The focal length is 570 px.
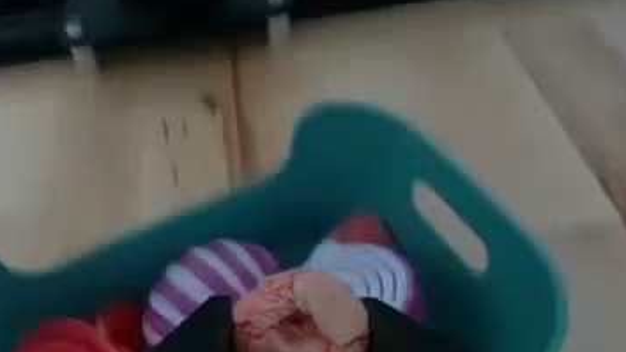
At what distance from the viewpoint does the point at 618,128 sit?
264 mm

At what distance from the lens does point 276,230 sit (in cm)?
20.2

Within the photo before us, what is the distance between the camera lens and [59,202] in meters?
0.24

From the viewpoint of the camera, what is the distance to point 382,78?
0.970 ft

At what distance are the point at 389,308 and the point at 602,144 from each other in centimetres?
19.4

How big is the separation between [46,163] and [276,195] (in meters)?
0.13

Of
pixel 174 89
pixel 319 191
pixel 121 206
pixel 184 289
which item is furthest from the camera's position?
pixel 174 89

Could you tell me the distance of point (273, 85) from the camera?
0.973 feet

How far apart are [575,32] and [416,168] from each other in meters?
0.19

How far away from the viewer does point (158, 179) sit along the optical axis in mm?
252

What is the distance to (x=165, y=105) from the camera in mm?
289

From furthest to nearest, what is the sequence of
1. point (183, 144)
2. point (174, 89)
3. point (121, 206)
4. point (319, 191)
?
point (174, 89)
point (183, 144)
point (121, 206)
point (319, 191)

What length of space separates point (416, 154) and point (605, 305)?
0.293ft

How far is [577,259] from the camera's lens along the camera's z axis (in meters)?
0.22

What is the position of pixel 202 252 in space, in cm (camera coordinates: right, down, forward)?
(-3.5, 2.4, 17.6)

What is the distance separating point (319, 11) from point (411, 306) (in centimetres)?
22.3

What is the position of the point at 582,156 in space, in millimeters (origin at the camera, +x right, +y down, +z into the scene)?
(111, -7, 254)

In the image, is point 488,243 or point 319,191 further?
point 319,191

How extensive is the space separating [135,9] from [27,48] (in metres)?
0.07

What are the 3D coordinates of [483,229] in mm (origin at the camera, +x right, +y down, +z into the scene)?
(48, 15, 168)

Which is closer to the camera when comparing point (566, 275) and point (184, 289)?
point (184, 289)

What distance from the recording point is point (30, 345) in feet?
0.53

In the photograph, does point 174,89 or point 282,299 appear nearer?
point 282,299
